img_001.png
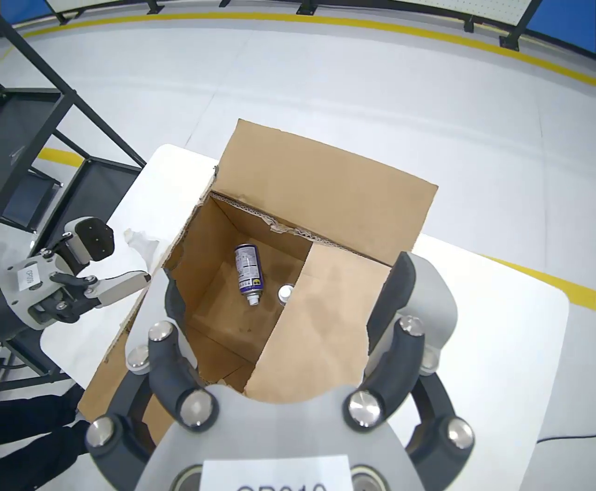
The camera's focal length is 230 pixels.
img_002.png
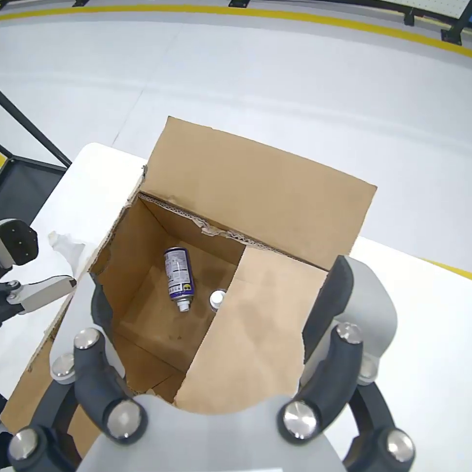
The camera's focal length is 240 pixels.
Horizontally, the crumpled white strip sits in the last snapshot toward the left.
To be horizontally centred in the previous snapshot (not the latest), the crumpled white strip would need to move right.
